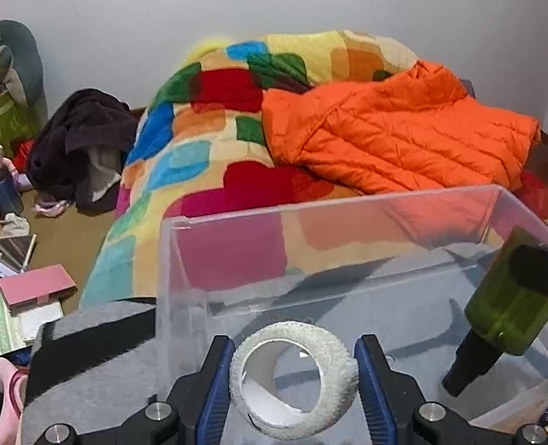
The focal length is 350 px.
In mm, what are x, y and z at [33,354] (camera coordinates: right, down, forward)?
(-183, 92, 204)

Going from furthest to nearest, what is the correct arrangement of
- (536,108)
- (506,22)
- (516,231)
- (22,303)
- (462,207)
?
(536,108), (506,22), (22,303), (462,207), (516,231)

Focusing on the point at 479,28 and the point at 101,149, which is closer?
the point at 101,149

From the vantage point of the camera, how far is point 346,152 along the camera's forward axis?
521 millimetres

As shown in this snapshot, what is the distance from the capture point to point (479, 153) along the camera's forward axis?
0.46 metres

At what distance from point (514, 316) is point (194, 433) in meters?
0.14

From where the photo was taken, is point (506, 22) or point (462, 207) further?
point (506, 22)

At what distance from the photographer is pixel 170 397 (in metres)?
0.08

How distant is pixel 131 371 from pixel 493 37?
217.8 centimetres

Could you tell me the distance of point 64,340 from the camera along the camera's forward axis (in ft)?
0.70

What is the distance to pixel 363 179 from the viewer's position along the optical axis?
18.40 inches

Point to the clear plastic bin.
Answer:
(183, 282)

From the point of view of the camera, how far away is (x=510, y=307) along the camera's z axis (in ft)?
0.41

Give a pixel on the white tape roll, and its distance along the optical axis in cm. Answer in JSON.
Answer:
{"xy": [295, 379], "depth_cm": 19.6}

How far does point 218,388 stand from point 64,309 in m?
0.61

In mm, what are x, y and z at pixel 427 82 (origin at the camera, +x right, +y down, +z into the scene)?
(283, -272, 583)

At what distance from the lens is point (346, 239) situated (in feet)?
0.77

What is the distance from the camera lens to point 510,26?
144.0 cm

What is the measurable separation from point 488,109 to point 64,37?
1.72 m
